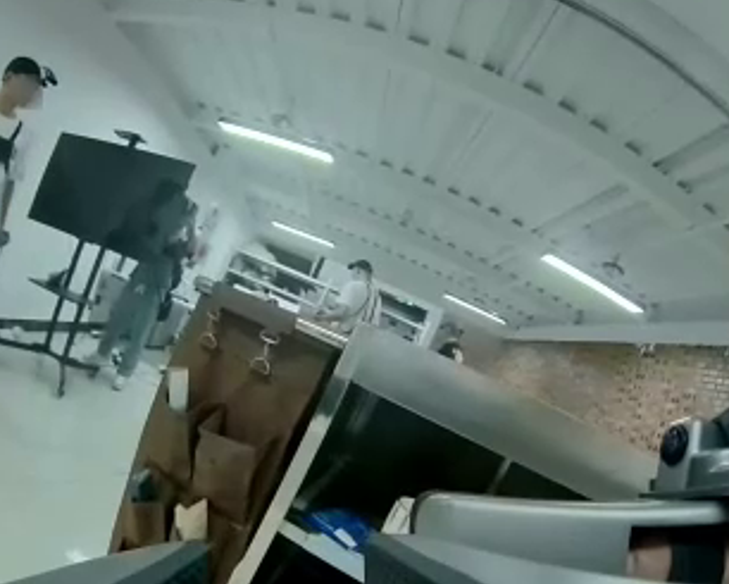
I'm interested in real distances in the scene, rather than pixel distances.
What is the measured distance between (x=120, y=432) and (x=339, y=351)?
1879mm

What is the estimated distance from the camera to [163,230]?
1897 mm

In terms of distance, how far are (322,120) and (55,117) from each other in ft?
6.948

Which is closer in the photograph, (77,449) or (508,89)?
(77,449)

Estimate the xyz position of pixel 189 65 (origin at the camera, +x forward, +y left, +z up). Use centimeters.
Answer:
(270.3, 140.0, 205.1)

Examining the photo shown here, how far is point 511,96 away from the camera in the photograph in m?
2.035

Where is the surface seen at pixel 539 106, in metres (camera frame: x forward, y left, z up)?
(2.042, -1.050, 1.088)

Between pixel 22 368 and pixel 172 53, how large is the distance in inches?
109.48

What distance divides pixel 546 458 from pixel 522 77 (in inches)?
88.53

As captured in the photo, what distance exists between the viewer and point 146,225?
6.185ft

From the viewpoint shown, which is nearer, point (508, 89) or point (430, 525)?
point (430, 525)

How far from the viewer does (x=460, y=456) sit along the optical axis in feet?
2.543

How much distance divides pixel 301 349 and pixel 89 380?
2.352 m

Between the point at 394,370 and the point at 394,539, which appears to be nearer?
the point at 394,539

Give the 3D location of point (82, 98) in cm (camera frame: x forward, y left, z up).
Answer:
(200.3, 193.7, 152.4)

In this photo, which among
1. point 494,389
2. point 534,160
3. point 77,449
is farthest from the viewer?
point 534,160

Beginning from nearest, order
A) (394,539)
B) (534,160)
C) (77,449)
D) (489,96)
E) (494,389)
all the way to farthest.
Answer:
(394,539)
(494,389)
(77,449)
(489,96)
(534,160)

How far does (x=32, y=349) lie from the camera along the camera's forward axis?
1.741m

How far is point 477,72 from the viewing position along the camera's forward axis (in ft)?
6.657

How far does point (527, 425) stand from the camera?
1.367ft

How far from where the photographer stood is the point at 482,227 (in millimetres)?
3835

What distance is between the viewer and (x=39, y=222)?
192.8cm

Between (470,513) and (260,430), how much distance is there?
434mm
